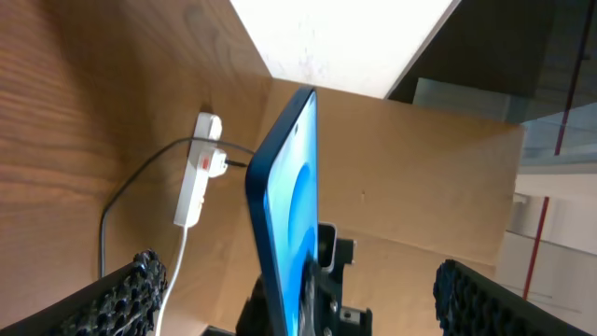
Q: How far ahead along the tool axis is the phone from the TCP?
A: 0.024 meters
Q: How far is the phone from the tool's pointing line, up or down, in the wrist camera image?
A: up 0.021 meters
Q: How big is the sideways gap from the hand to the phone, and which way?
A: left 0.006 meters
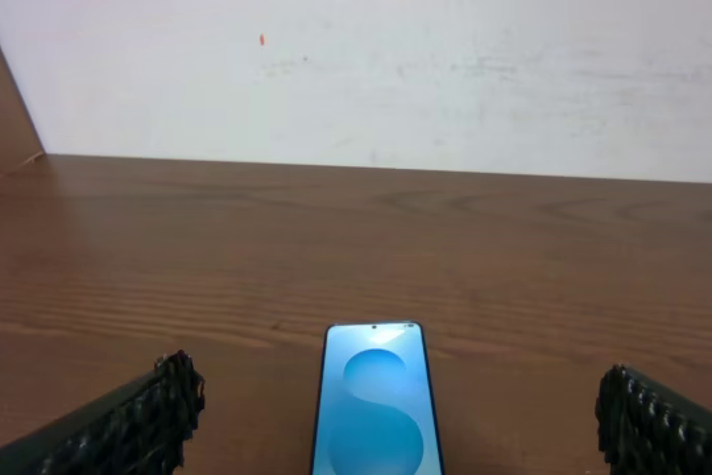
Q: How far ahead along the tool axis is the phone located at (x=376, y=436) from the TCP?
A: 0.106 meters
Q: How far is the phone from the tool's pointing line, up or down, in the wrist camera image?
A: down 0.146 meters
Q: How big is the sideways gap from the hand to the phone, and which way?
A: left 0.013 meters
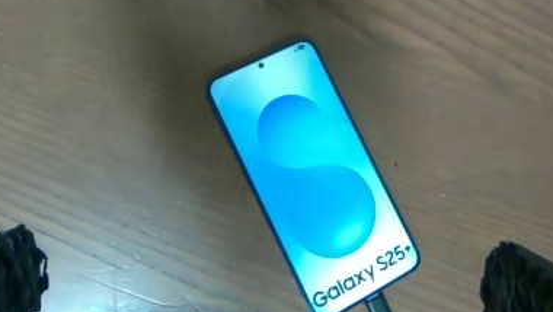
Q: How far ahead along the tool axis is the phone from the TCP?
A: 0.156 meters
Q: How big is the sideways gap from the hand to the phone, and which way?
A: right 0.039 meters
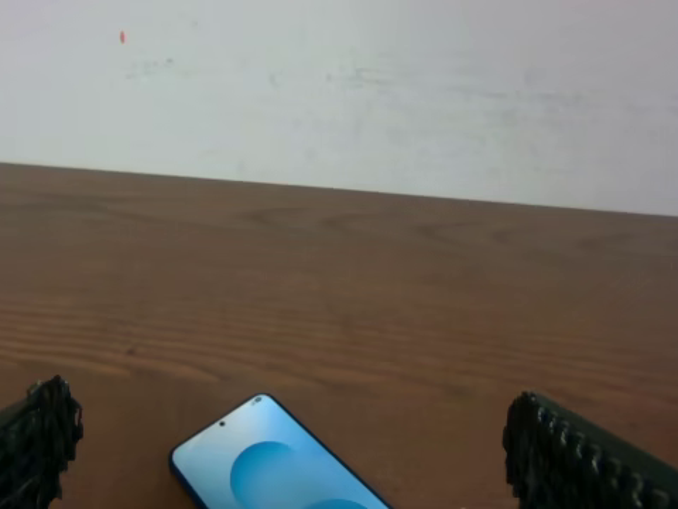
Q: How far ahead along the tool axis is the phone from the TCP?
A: 0.107 meters
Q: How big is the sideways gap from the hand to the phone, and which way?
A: left 0.020 meters
